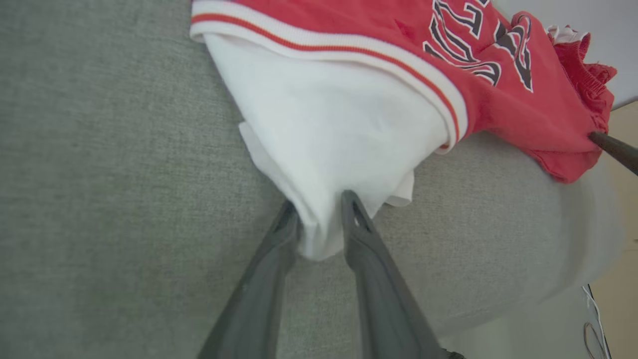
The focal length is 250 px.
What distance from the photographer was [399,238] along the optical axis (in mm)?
125

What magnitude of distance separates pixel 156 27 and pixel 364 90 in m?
0.083

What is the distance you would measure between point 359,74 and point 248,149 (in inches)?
2.14

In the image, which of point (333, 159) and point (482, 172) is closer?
point (333, 159)

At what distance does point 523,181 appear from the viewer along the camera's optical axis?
19.9 cm

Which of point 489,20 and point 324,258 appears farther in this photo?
point 489,20

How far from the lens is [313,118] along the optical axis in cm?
9.8

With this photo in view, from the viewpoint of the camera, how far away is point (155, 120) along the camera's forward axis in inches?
3.29

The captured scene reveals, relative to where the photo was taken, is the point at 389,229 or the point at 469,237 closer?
the point at 389,229

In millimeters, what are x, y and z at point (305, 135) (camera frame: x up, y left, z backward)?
(15, 5, -97)

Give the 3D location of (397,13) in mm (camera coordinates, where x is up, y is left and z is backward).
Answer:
(96, -49, -145)

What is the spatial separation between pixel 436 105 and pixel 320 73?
0.053 metres

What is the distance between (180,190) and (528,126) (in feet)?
0.660

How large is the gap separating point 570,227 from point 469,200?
18.4 cm

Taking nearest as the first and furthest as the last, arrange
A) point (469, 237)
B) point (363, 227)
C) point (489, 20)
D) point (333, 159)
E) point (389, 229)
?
point (363, 227) → point (333, 159) → point (389, 229) → point (469, 237) → point (489, 20)

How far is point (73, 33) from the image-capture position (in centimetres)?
7.6

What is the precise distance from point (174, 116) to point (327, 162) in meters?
0.059

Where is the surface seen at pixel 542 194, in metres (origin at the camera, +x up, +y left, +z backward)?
(-0.020, -0.204, -0.214)

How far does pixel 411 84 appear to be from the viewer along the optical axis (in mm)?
102

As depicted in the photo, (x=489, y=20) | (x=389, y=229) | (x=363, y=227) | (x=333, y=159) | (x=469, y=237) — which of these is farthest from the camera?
(x=489, y=20)

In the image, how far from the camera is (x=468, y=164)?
0.164 m

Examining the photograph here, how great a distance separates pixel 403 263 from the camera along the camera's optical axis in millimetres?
124

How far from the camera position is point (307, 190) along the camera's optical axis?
9.3 centimetres
